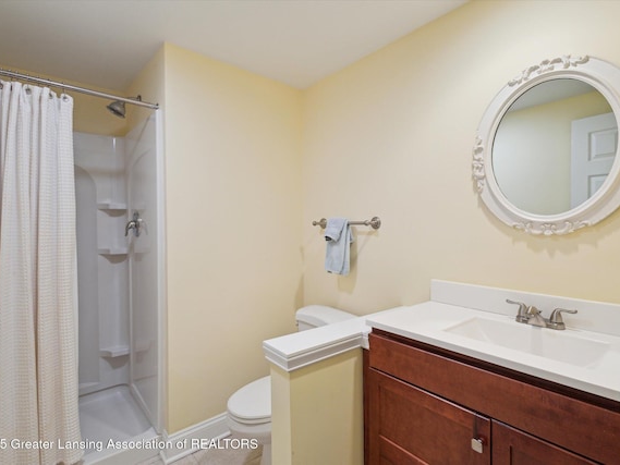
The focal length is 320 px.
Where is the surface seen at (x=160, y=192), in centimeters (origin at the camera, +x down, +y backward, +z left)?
(-23, -188, 86)

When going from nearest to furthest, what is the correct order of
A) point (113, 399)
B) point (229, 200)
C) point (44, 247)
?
point (44, 247) < point (229, 200) < point (113, 399)

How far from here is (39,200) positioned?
1.64 meters

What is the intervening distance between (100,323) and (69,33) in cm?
198

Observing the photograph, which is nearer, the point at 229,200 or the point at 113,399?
the point at 229,200

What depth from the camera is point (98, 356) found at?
256cm

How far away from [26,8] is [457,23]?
6.70ft

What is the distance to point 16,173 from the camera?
62.9 inches

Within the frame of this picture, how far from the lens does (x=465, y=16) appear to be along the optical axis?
1460 millimetres

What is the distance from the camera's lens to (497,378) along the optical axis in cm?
89

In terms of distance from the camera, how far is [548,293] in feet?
3.98

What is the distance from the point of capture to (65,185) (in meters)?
1.70

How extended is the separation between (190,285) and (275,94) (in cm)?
144

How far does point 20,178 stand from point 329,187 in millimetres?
1644

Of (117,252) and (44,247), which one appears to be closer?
(44,247)

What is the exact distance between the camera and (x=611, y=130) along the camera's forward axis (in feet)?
3.49

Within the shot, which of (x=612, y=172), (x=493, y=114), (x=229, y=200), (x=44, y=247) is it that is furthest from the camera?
(x=229, y=200)

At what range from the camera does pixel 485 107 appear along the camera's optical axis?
1.39 metres

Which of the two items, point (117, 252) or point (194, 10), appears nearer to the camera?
point (194, 10)

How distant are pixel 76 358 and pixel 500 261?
7.06 feet

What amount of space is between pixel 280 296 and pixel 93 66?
77.6 inches

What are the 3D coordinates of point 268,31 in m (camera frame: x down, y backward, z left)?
(-1.07, -1.71, 0.22)

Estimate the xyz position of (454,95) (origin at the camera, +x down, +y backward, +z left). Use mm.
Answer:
(-660, -1504, -700)
